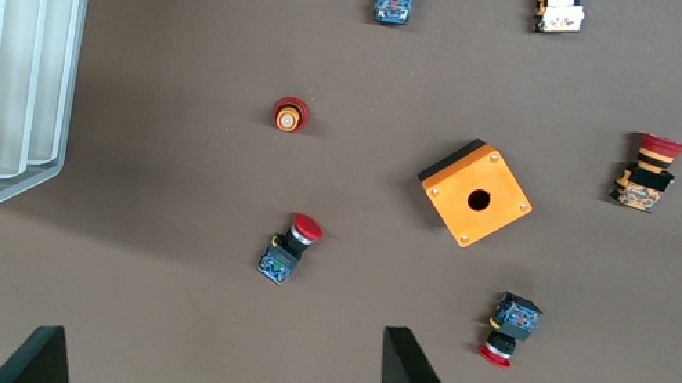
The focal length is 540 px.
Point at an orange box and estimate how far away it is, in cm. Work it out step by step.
Position in the image: (473, 190)
Opposite edges: (439, 213), (510, 172)
Span in pixels = sqrt((510 - 439)^2 + (213 - 172)^2) = 82 px
Actual span ≈ 7.6 cm
Distance from the camera = focal length * actual span / span in pixels = 540 * 7.6 / 82 = 50.0 cm
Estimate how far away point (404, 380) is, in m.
0.127
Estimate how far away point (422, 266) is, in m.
0.603
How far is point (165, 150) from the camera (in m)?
0.606
